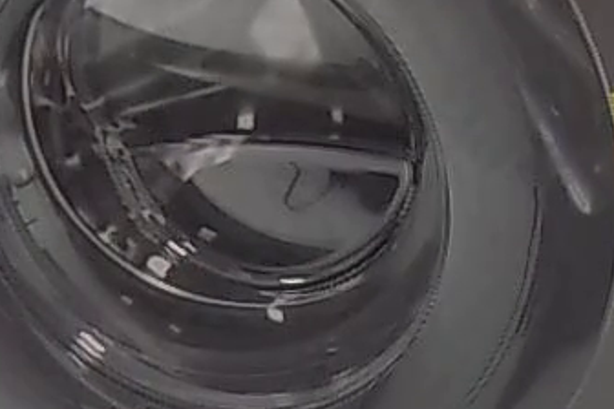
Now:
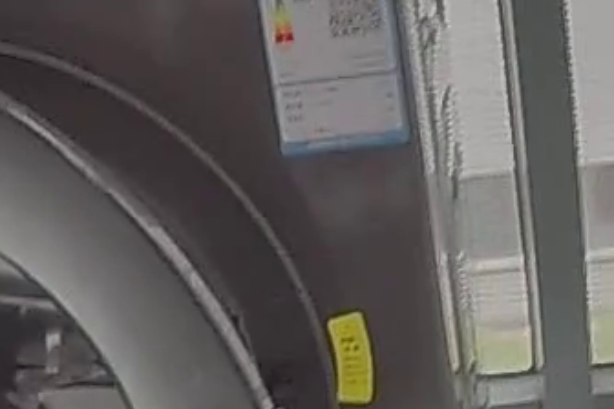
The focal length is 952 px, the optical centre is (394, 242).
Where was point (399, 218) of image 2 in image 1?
out of view
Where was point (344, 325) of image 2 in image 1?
out of view
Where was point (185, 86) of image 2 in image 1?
out of view
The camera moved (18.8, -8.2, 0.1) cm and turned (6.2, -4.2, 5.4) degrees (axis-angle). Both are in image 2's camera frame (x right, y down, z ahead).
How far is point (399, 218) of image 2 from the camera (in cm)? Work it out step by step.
Same point in image 1: out of view, so can't triangulate
Depth by eye ≈ 50.5 cm
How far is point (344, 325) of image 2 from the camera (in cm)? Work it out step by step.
Same point in image 1: out of view, so can't triangulate
Depth by eye ≈ 52.8 cm
